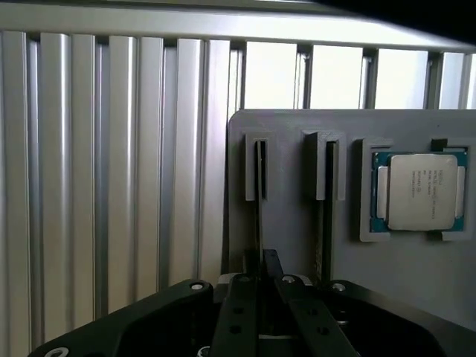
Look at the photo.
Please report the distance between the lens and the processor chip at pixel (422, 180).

6.3 in from the camera.

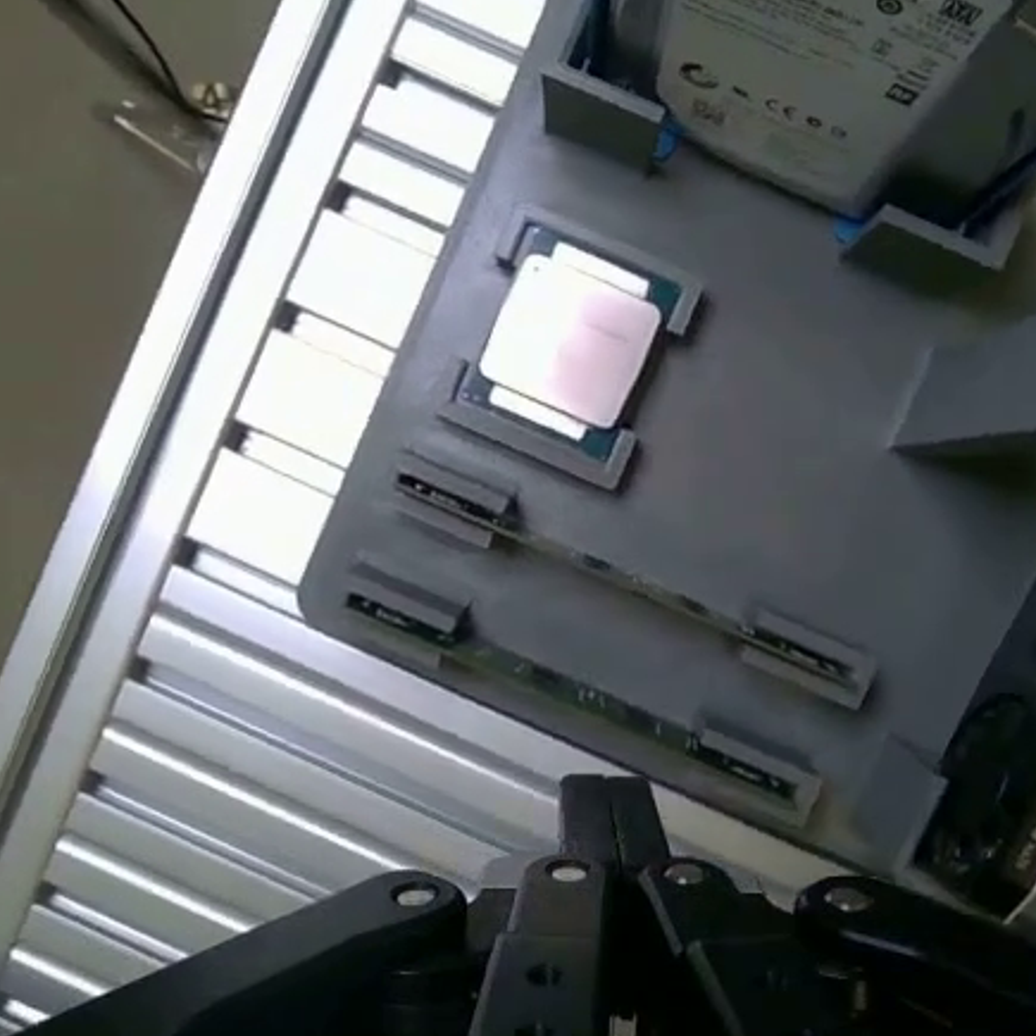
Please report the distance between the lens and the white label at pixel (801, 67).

8.1 in from the camera.

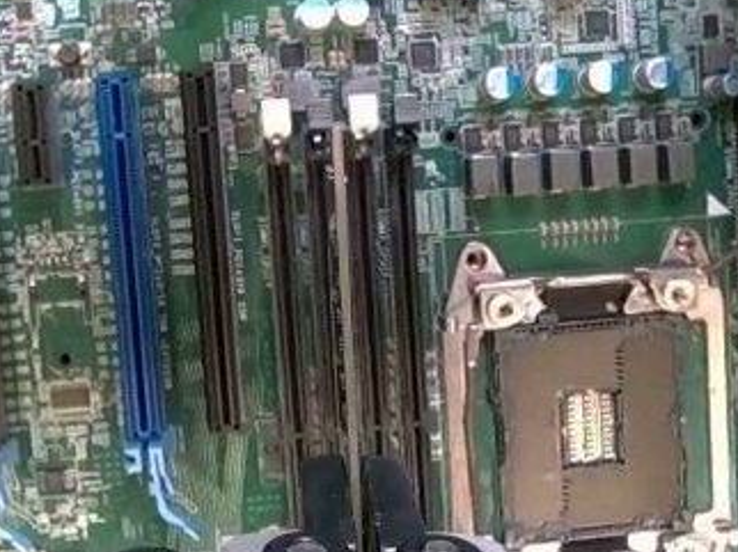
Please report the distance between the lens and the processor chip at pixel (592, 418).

9.5 in from the camera.

